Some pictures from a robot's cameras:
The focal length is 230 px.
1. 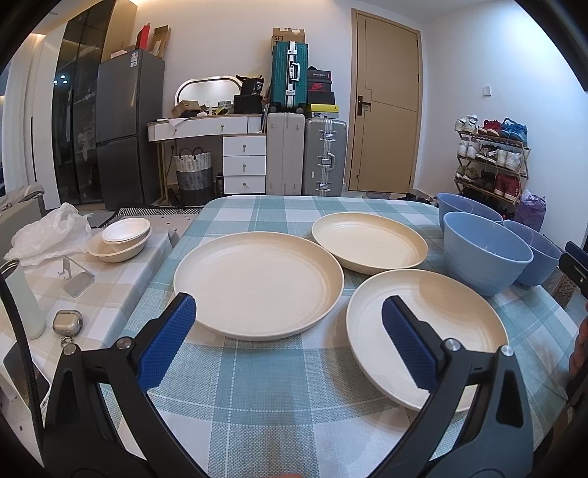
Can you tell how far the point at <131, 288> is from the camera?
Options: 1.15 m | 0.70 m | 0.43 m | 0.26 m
0.43 m
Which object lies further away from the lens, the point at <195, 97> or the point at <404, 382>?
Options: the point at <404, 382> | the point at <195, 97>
the point at <195, 97>
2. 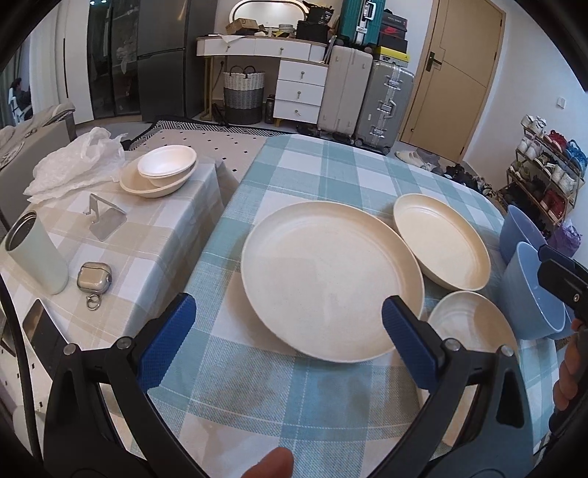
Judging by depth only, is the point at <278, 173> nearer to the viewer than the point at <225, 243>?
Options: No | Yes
No
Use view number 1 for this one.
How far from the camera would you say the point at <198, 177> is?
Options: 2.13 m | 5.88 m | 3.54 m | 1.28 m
2.13 m
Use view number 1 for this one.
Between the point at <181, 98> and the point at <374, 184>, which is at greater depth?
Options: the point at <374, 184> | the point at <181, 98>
the point at <374, 184>
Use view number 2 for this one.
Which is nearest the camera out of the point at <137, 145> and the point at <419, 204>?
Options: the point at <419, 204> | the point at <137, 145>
the point at <419, 204>
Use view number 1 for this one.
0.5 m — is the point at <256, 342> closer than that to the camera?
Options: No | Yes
Yes
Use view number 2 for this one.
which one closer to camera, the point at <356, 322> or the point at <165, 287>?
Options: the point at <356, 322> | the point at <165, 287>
the point at <356, 322>
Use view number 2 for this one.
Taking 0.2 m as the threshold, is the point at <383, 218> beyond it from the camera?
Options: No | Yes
Yes
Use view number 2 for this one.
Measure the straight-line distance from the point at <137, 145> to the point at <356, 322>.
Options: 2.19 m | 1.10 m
2.19 m
